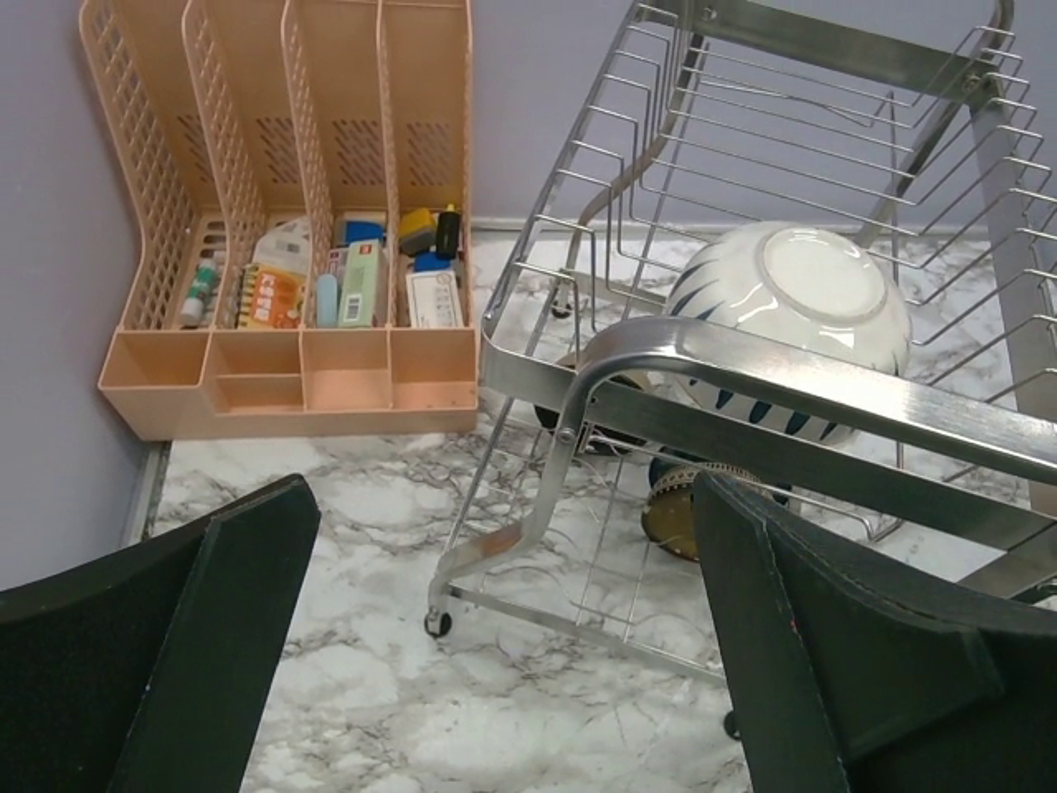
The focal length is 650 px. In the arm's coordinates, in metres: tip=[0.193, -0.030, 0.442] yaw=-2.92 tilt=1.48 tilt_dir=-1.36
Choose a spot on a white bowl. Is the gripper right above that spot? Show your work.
White bowl: pixel (795, 284)
Where the gripper would land: (473, 742)
Gap right in the picture: about 0.118 m
Gap up in the picture: about 0.118 m
Picture right, in the arm's axes = (cos(yaw), sin(yaw)) = (cos(-2.92), sin(-2.92)) = (-0.976, -0.220)
Picture up, in the arm's axes = (-sin(yaw), cos(yaw)) = (0.220, -0.976)
Move = gap right * picture right + gap up * picture up = 0.118 * (-0.976, -0.220) + 0.118 * (0.220, -0.976) = (-0.089, -0.141) m
New position = tip + move = (0.193, -0.030) + (-0.089, -0.141) = (0.104, -0.171) m
Distance to move = sqrt((-0.089)^2 + (-0.141)^2) = 0.167 m
Lined up (within 0.02 m)? 0.167 >= 0.02, so no
